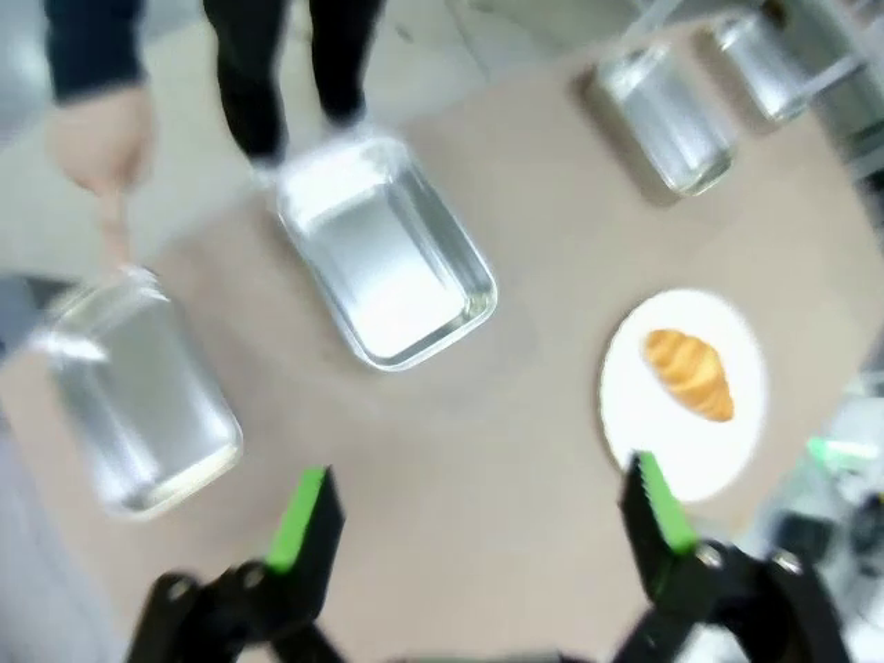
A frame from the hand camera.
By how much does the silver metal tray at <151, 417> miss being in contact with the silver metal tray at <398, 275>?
About 11.3 cm
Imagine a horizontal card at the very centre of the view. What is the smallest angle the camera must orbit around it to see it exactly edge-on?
About 76 degrees
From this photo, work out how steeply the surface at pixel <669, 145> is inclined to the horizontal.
About 2 degrees
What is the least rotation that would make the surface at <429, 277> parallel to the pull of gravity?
About 87 degrees
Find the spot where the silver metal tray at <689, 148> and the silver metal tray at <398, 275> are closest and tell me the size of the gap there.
About 22.3 cm
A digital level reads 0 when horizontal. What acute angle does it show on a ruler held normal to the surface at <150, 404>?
About 88 degrees
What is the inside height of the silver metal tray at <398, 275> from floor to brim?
About 4.8 cm
